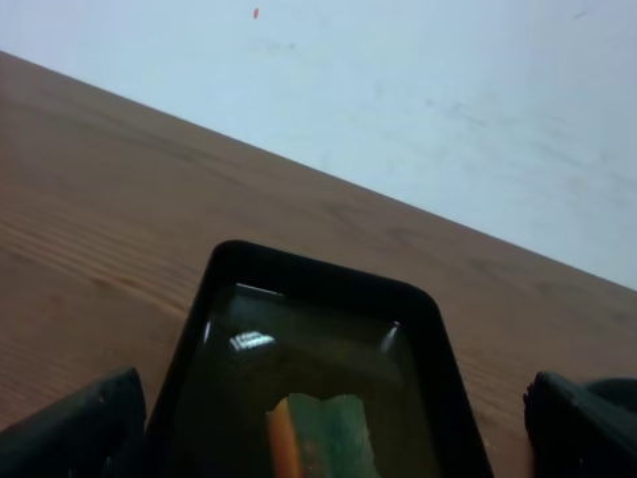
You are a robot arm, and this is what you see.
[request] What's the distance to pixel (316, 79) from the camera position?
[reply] 54.6 cm, roughly.
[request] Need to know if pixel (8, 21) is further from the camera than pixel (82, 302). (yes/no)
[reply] Yes
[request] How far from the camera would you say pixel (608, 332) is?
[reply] 49.6 cm from the camera.
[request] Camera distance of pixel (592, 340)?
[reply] 47.0 cm, roughly.
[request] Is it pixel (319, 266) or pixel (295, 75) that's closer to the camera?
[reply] Pixel (319, 266), I think.
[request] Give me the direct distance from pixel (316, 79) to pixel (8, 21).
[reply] roughly 40.4 cm
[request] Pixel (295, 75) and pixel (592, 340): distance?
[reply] ~47.4 cm
